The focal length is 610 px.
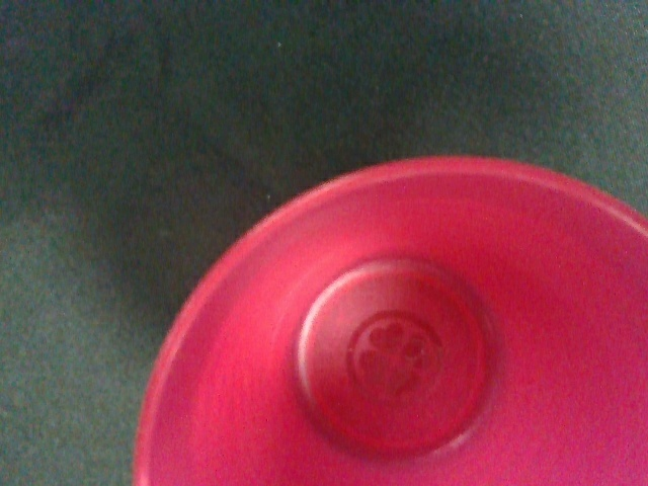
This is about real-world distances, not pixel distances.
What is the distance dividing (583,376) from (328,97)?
3.50 inches

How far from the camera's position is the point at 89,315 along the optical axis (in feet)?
0.524

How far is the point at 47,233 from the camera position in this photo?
160 millimetres

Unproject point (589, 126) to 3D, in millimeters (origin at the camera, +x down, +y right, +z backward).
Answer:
(-30, 67, -156)

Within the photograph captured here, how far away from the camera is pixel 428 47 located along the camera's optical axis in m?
0.158

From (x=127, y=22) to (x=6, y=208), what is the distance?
0.057 meters

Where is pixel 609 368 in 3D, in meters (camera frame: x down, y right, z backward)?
(0.021, 0.049, -0.107)

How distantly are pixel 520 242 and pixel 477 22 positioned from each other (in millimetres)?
79

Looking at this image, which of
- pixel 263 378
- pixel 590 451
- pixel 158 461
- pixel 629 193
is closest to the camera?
pixel 158 461

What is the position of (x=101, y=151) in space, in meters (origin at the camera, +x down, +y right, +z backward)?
(-0.024, -0.058, -0.160)

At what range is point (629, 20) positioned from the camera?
0.156 meters

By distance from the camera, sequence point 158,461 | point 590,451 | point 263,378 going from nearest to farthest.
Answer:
1. point 158,461
2. point 590,451
3. point 263,378

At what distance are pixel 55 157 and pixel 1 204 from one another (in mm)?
18

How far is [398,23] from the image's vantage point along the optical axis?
15.8 cm

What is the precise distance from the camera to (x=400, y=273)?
15.5 cm

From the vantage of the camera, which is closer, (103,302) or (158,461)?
(158,461)

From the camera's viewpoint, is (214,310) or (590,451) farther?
(590,451)

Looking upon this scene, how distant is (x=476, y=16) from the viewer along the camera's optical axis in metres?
0.157

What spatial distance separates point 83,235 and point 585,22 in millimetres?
139

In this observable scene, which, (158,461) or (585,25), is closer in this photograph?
(158,461)

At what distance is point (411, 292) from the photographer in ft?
0.510

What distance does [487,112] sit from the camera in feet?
0.516

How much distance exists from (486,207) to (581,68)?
0.287 ft
